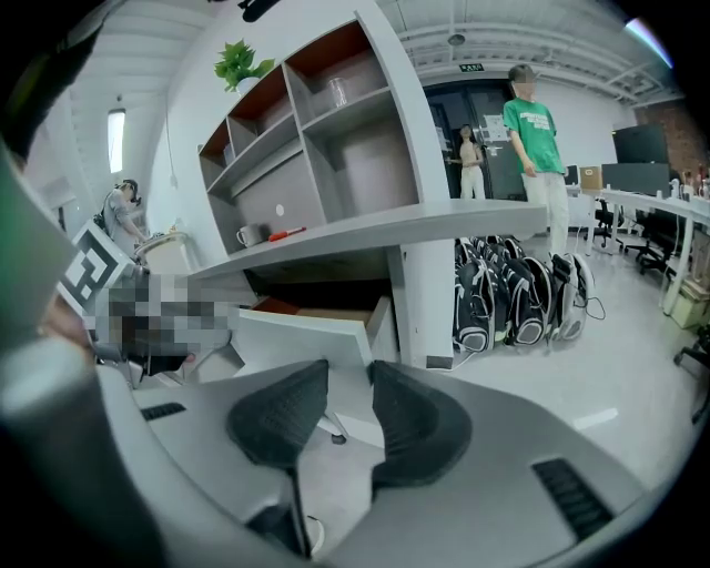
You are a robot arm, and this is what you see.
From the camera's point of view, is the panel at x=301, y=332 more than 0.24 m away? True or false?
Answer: False
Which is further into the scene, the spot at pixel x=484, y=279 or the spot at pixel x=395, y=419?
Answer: spot at pixel x=484, y=279
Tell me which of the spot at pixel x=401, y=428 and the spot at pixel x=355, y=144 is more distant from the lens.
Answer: spot at pixel x=355, y=144
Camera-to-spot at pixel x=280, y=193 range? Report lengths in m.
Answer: 0.600
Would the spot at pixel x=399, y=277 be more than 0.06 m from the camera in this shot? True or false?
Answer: True
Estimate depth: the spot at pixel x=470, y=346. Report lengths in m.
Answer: 0.657
